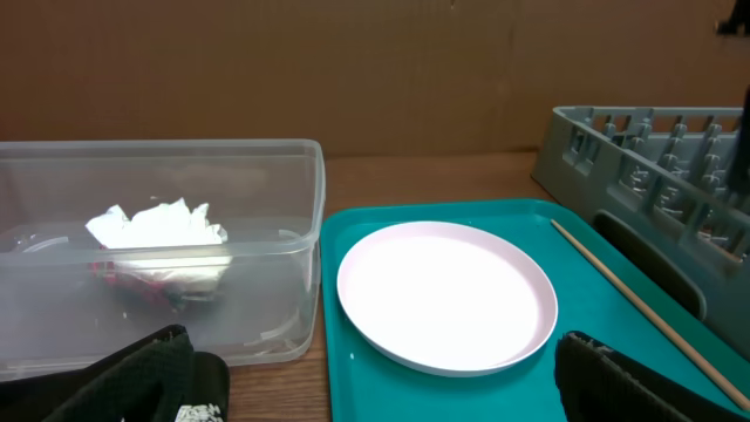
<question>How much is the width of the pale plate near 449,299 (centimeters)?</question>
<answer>Around 18.2 cm.</answer>
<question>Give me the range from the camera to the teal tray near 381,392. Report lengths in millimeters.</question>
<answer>Around 263 mm.</answer>
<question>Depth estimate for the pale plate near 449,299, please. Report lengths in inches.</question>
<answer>Around 13.3 in.</answer>
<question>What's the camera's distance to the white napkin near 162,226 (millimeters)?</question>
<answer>Around 326 mm.</answer>
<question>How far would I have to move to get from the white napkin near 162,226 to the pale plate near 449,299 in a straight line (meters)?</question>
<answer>Around 0.258 m.</answer>
